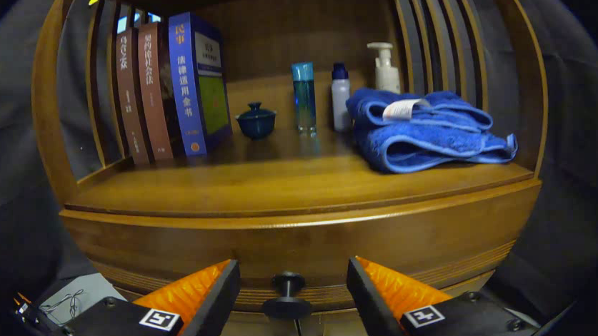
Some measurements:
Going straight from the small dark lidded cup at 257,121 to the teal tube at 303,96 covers 9.5 centimetres.
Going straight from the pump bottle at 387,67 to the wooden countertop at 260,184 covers 36.2 centimetres.
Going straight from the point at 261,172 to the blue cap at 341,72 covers 30.2 centimetres.
